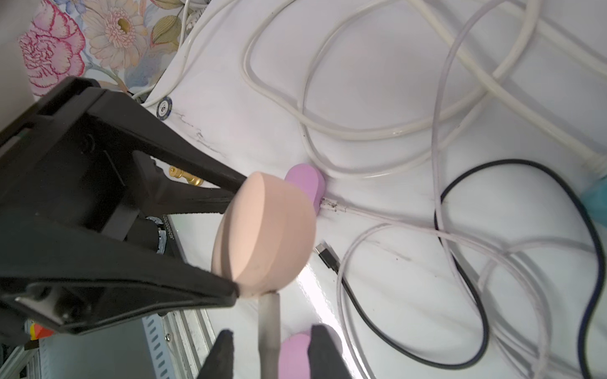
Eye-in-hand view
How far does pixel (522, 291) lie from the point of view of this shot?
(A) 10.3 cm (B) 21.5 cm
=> B
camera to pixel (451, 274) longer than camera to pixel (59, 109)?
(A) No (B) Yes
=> B
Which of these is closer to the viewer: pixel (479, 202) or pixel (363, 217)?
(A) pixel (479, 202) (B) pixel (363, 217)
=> A
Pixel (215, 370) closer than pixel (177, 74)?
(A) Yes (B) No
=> A
